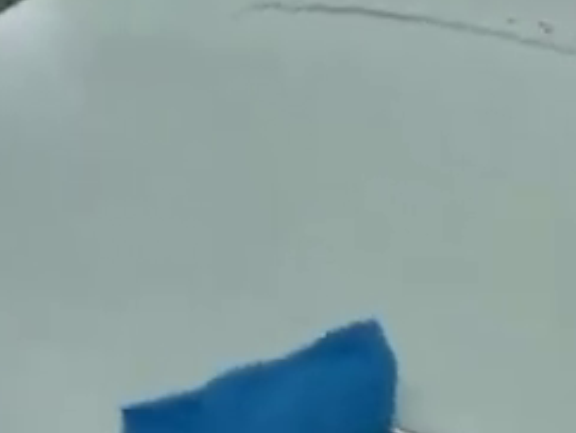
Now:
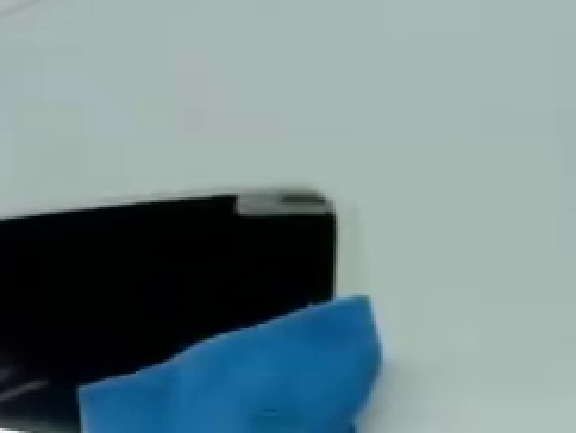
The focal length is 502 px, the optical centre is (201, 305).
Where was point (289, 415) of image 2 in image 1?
moved
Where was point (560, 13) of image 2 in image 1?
out of view
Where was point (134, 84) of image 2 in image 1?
out of view
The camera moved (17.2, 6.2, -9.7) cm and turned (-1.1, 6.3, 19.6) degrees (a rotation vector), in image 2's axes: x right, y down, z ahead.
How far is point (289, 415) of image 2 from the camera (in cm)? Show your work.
Match in image 1: it moved, so can't triangulate
Depth ≈ 11.0 cm
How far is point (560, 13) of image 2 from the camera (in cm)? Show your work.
Match in image 1: out of view, so can't triangulate
Depth ≈ 21.1 cm
